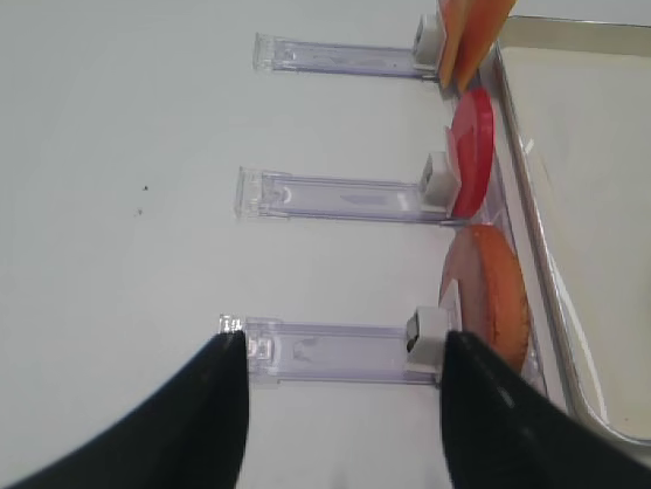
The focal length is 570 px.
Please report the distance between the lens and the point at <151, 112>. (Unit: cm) 45.3
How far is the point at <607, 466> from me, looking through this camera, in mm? 69
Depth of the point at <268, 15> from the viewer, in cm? 52.1
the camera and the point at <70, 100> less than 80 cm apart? Yes
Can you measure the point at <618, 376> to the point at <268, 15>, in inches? 16.1
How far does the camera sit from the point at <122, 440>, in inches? 3.0
